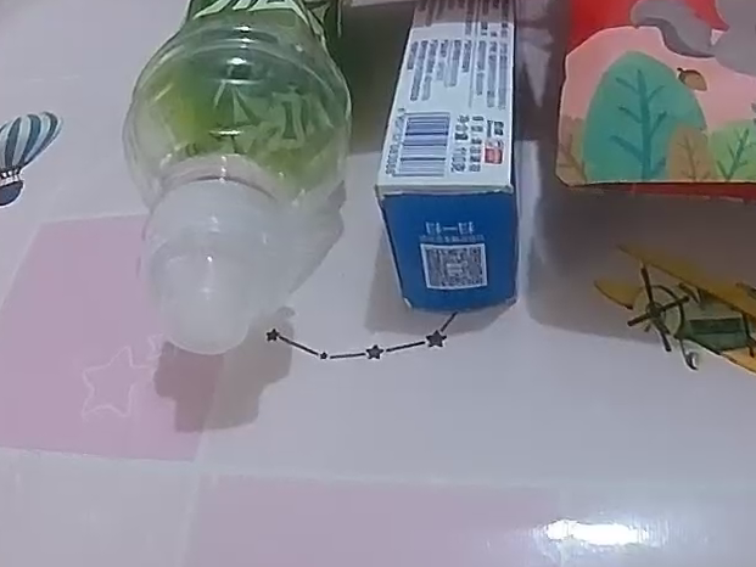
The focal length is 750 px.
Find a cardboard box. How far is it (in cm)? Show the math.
Position in the image: (449, 133)
Edges: (384, 153), (514, 151)
Size in the image = sqrt((514 - 384)^2 + (153 - 151)^2) = 130 px
Actual size ≈ 3.4 cm
Distance from the camera = focal length * actual size / size in the image = 750 * 3.4 / 130 = 19.6 cm
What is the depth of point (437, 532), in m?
0.18
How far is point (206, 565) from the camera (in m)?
0.18
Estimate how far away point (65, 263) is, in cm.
23.7
